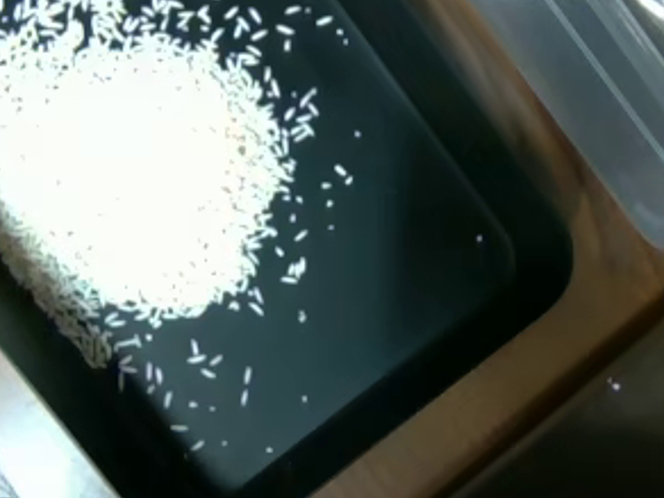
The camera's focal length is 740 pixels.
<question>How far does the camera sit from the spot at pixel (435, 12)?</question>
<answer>311 mm, roughly.</answer>
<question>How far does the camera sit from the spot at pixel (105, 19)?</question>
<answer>299 mm, roughly.</answer>
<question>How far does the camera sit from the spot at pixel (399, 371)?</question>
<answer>301 mm, roughly.</answer>
